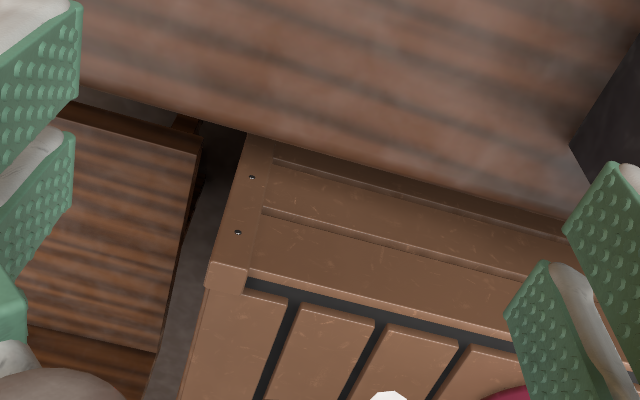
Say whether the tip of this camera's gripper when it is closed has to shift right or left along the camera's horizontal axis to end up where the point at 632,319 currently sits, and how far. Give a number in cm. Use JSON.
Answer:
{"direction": "right", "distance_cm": 5.6}

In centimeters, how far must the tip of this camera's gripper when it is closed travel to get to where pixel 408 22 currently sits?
27.3

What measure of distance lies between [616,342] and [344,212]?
0.829ft

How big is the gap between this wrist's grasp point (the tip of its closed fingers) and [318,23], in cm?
27.1

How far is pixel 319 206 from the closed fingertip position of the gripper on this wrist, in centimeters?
38.9

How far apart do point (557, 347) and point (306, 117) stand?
0.314 meters

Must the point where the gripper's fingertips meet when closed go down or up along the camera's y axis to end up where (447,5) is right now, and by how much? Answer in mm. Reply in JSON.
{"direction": "up", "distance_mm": 118}

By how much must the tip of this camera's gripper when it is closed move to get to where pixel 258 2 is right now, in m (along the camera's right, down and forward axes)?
(-0.041, -0.121, 0.241)

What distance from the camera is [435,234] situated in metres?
0.543

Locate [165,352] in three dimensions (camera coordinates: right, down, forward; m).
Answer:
(-0.474, 0.468, 1.822)

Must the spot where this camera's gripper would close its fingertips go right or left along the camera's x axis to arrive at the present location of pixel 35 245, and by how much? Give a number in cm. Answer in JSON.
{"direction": "left", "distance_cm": 6.2}

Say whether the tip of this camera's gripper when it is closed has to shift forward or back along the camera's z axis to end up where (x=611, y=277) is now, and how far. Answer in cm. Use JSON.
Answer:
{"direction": "back", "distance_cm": 1.8}

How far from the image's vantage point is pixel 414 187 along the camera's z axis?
23.51 inches

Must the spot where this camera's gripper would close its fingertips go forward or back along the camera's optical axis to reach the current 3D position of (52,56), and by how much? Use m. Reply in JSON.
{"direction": "back", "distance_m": 0.031}

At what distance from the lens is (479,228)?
57.3 cm

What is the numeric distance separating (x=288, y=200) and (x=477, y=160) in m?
0.167

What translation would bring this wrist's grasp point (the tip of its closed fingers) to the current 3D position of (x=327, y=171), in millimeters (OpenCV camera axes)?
(6, -23, 438)

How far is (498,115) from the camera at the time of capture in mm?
416

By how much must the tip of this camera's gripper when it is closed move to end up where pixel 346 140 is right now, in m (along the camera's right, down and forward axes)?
(0.018, -0.039, 0.297)

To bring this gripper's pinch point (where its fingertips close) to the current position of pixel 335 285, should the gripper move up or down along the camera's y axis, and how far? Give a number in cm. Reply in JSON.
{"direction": "down", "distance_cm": 6.9}
